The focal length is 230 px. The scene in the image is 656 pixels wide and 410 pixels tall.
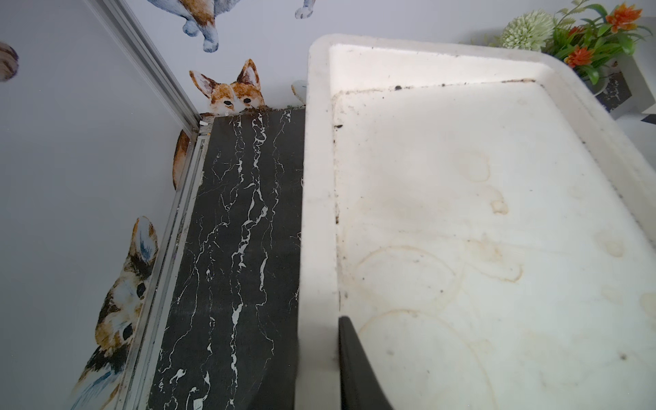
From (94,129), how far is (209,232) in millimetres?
220

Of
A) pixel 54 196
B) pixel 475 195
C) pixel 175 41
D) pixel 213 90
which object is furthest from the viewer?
pixel 213 90

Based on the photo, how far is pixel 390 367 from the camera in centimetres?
9.7

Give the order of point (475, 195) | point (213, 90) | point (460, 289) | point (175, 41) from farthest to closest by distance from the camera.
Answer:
1. point (213, 90)
2. point (175, 41)
3. point (475, 195)
4. point (460, 289)

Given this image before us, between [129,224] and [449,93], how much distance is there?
1.613ft

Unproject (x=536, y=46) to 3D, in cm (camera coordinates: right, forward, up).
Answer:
(31.7, 33.5, 21.1)

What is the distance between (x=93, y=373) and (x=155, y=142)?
0.367 m

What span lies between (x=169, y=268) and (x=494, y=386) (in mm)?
469

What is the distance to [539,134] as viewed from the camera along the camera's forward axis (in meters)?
0.150

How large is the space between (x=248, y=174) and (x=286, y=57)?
23.2 centimetres

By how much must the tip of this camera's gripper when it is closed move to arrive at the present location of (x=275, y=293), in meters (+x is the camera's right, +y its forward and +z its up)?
(-0.070, 0.262, -0.085)

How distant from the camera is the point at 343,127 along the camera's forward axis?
0.506ft

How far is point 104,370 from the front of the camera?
33.4 cm

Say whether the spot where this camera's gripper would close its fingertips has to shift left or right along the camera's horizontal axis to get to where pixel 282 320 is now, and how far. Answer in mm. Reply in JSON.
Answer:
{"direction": "left", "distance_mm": 57}

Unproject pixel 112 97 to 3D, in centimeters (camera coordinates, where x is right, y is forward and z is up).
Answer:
(-34.1, 37.5, 15.8)

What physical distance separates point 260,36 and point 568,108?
0.448 meters

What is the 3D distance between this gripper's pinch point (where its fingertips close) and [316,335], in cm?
1.8

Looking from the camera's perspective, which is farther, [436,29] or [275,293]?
[436,29]

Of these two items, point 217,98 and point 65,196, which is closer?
point 65,196

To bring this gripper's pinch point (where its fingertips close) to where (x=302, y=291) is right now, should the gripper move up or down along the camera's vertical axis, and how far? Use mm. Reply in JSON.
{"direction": "up", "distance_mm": 18}

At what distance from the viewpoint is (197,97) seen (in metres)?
0.525

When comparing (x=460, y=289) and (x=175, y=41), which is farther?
(x=175, y=41)

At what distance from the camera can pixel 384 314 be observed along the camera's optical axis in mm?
107

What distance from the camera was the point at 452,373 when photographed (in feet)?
0.316

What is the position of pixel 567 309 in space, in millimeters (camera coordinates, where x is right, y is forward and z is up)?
(114, 106, -47)

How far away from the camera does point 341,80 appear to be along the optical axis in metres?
0.164

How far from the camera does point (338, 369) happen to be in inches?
2.67
